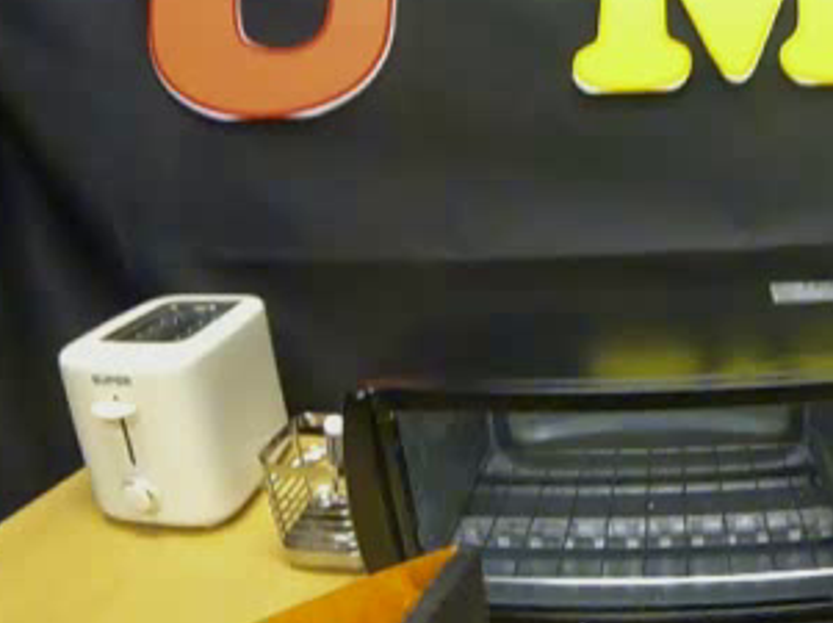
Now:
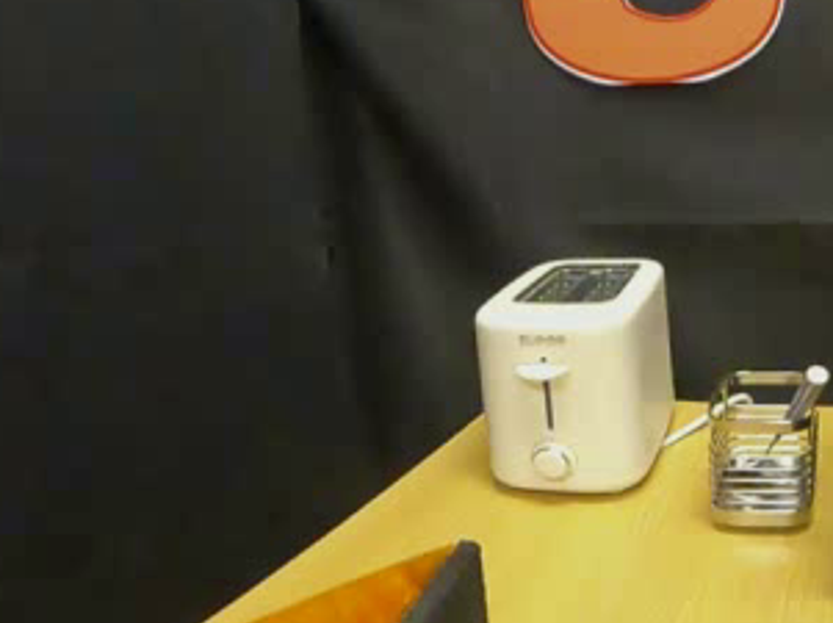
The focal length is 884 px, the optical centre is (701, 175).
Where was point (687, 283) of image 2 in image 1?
[296, 320]
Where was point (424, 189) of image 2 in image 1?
[66, 226]
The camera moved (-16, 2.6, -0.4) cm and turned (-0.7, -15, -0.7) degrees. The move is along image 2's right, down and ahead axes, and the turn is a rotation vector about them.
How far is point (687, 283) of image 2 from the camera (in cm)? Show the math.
In image 1: (296, 320)
Lens distortion: too large to triangulate
Depth by eye ≈ 87.4 cm
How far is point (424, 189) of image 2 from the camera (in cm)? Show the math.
In image 1: (66, 226)
Lens distortion: too large to triangulate
Depth by eye ≈ 93.0 cm
